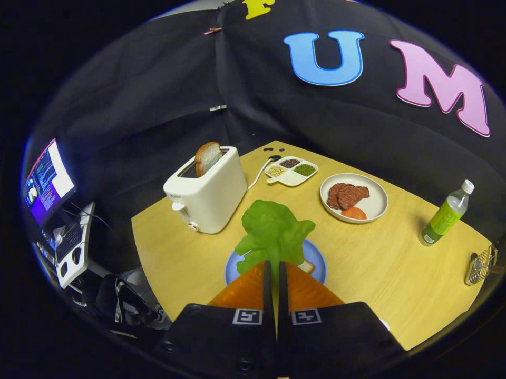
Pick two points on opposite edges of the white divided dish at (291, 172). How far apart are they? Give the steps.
Real size ≈ 18.2 cm
Edge pixels: (264, 171), (317, 171)
Apparent size = 317 − 264 = 53 px
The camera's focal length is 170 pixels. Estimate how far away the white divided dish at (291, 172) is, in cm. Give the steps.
Distance from the camera = focal length × real size / apparent size = 170 × 18.2 / 53 = 58.4 cm
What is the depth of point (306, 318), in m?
0.061
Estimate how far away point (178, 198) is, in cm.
31.7
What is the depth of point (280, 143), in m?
0.838
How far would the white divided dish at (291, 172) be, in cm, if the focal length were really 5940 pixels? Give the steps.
Distance from the camera = focal length × real size / apparent size = 5940 × 18.2 / 53 = 2039.8 cm
